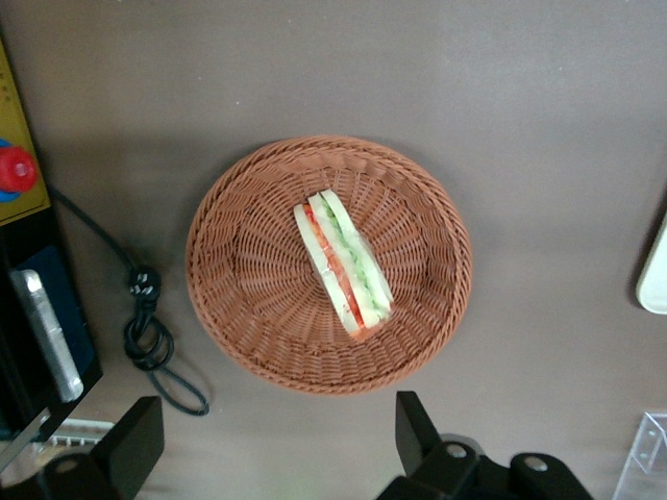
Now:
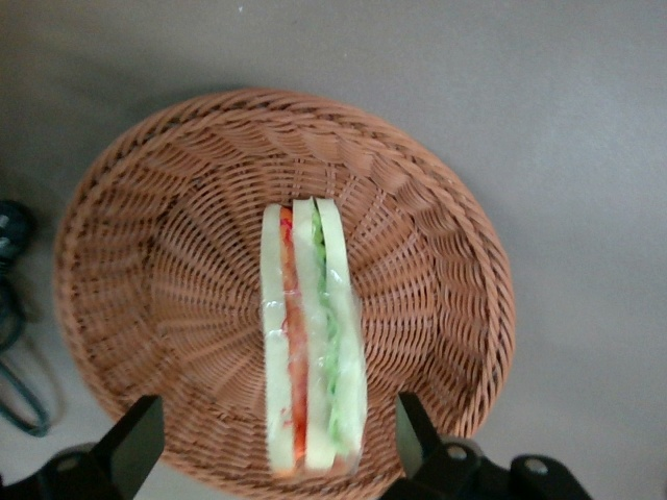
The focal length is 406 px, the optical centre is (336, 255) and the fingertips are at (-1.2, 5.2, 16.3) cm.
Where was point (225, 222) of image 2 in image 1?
[273, 227]
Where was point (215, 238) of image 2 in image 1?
[270, 239]
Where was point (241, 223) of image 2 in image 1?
[282, 224]
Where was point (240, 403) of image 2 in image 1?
[322, 340]
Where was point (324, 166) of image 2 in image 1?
[318, 171]
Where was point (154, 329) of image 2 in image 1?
[253, 312]
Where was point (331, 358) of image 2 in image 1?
[359, 271]
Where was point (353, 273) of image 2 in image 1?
[359, 227]
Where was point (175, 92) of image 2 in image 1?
[217, 162]
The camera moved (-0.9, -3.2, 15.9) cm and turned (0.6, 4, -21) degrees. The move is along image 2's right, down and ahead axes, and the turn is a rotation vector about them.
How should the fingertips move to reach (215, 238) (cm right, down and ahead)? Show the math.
In image 1: (270, 239)
Lens distortion: small
With the camera's turn undone = (270, 239) rotated by (-0.6, -4, 21) degrees = (251, 215)
Disparity in x = 251 - 215 = 36 px
Pixels from centre = 251 - 336 = -85 px
Depth = (focal length * move right - pixels from centre * move ahead) / disparity = (406 * (-0.9) - (-85) * 15.9) / 36 = (-365.4 - (-1351.5)) / 36 = 986.1 / 36 = 27.4 cm
Right of the camera = (x - centre x) * depth / focal length = (215 - 336) * 27.4 / 406 = -8.2 cm
Down from the camera = (y - centre y) * depth / focal length = (238 - 255) * 27.4 / 406 = -1.1 cm
From the fingertips = (right, down, depth) - fingertips = (-8.2, -1.1, 27.4) - (-1.2, 5.2, 16.3) = (-7.0, -6.3, 11.1) cm
Would closing now pinch that exact spot? no
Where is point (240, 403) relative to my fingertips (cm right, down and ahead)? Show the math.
In image 1: (322, 340)
Lens distortion: small
With the camera's turn undone = (322, 340) rotated by (-0.6, -4, 21) degrees = (263, 329)
Disparity in y = 329 - 403 = -74 px
Pixels from centre = 329 - 255 = 74 px
Depth = (focal length * move down - pixels from centre * move ahead) / disparity = (406 * (-3.2) - 74 * 15.9) / (-74) = (-1299.2 - 1176.6) / (-74) = -2475.8 / (-74) = 33.5 cm
Right of the camera = (x - centre x) * depth / focal length = (240 - 336) * 33.5 / 406 = -7.9 cm
Down from the camera = (y - centre y) * depth / focal length = (403 - 255) * 33.5 / 406 = 12.2 cm
From the fingertips = (right, down, depth) - fingertips = (-7.9, 12.2, 33.5) - (-1.2, 5.2, 16.3) = (-6.7, 7.0, 17.2) cm
Would closing now pinch that exact spot? no
